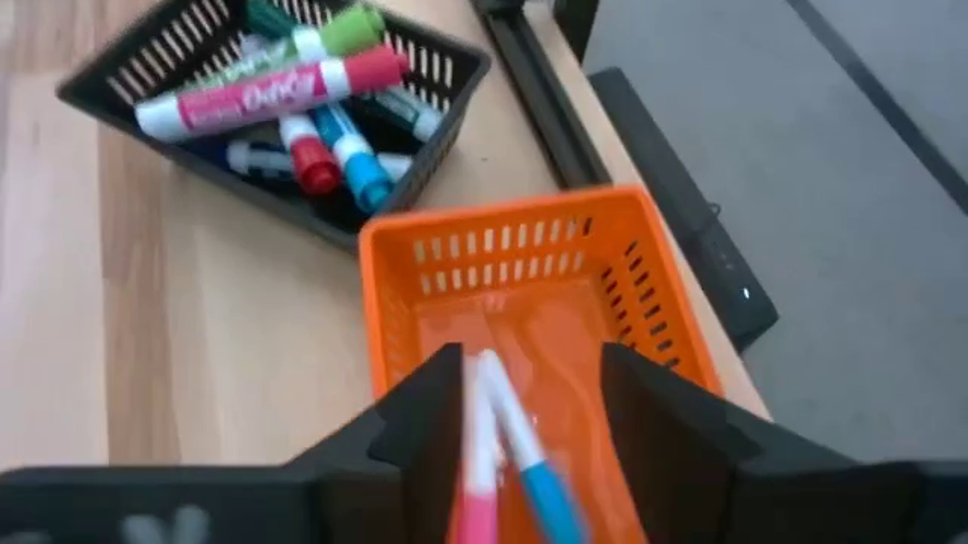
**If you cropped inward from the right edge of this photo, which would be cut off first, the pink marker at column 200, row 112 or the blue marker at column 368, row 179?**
the blue marker

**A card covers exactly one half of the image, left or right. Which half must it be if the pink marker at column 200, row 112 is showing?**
right

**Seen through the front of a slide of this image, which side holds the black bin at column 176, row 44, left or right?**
left

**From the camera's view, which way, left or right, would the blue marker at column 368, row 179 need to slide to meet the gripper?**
right

